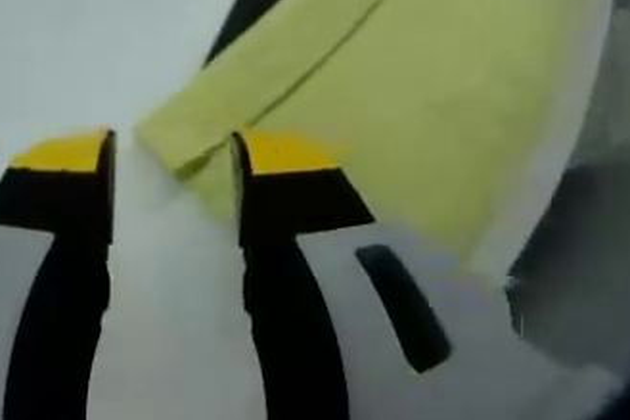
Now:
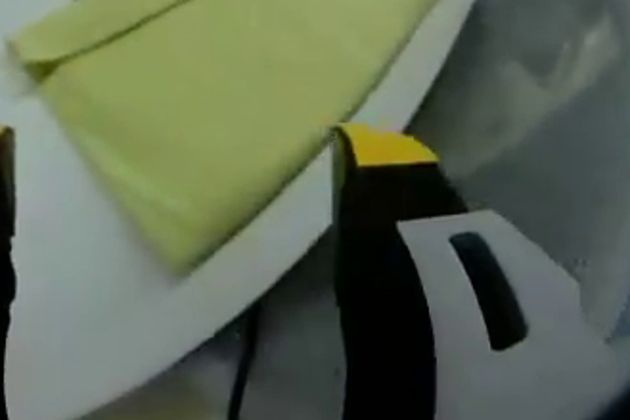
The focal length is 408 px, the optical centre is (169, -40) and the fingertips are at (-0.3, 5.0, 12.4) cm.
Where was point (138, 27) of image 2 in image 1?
[305, 82]
